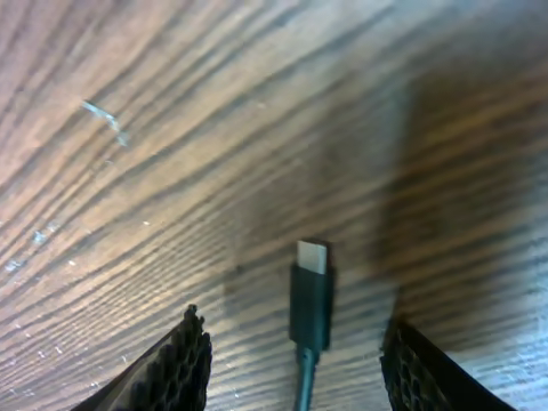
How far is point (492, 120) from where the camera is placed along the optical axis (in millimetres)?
69

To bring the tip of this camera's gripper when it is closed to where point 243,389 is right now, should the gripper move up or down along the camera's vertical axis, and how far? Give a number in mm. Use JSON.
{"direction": "down", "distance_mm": 26}

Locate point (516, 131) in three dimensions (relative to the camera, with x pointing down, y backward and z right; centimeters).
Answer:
(-1.4, -6.8, 4.8)

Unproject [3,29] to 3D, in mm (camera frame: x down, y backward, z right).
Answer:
(-50, -111, -76)

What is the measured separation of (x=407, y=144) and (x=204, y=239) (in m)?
0.061

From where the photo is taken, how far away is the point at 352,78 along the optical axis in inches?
3.05

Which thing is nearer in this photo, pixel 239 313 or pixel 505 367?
pixel 505 367

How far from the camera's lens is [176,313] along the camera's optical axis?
0.123 meters

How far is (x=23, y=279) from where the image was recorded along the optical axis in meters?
0.149

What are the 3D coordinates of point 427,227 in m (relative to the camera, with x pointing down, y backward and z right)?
(0.005, -0.082, 0.035)

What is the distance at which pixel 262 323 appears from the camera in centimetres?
11.0

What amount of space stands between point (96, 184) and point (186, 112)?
1.65 inches

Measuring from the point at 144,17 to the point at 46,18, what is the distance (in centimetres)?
3.2

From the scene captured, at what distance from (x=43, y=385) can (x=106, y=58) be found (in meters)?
0.150

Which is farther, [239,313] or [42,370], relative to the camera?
[42,370]

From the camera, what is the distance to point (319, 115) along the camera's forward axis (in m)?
0.083

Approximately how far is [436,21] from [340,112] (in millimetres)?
26

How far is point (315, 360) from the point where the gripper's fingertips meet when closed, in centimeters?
1.4

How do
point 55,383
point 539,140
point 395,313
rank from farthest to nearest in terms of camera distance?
point 55,383 → point 395,313 → point 539,140

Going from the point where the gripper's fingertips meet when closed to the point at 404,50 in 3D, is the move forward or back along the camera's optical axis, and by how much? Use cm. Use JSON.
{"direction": "back", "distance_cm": 2.3}

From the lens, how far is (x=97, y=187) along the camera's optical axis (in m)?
0.117

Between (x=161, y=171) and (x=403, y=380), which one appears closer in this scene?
(x=403, y=380)

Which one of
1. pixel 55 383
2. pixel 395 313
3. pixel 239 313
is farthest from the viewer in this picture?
pixel 55 383

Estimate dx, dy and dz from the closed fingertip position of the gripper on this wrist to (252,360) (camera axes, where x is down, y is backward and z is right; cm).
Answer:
(1.4, -2.2, -1.4)

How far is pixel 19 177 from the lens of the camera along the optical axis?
0.130m

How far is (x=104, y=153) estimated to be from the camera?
112 mm
